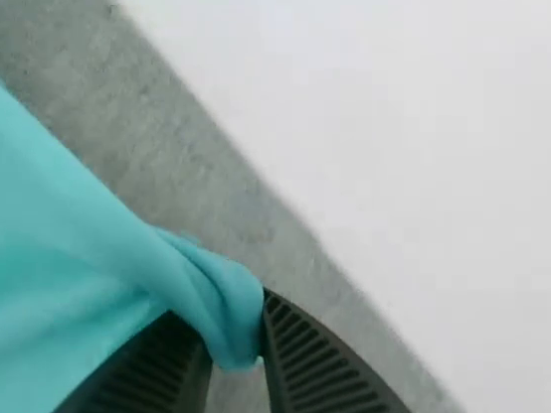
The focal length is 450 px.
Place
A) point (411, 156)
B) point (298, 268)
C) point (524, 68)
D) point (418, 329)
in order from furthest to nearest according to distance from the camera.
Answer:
point (418, 329), point (298, 268), point (411, 156), point (524, 68)

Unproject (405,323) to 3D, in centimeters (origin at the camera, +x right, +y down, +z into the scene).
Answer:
(12.0, 10.8, 41.6)

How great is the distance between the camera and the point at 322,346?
0.100 meters

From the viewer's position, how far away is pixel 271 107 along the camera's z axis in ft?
1.115

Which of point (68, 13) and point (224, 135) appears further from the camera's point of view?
point (224, 135)

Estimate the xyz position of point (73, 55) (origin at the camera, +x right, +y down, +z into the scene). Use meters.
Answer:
(-0.125, -0.094, 0.278)

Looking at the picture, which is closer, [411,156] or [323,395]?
[323,395]

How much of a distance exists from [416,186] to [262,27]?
0.159m

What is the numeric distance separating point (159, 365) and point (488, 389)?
415 mm

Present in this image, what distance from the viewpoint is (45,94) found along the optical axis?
0.853 feet

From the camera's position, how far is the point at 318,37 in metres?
0.307

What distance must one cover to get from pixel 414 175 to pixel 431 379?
0.221 m

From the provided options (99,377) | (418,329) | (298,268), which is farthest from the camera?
(418,329)

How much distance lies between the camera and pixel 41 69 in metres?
0.262

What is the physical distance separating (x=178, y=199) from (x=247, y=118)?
9.1 cm

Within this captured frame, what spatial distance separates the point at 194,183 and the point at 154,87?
72 millimetres

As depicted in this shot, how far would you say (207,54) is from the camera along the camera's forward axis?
0.330 metres

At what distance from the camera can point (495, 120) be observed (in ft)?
0.972

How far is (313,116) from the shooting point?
1.087 ft

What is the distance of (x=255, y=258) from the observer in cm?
33.5

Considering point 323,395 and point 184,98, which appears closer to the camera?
point 323,395

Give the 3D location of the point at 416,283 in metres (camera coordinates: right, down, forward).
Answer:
(0.121, 0.066, 0.386)

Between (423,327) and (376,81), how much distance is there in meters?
0.230
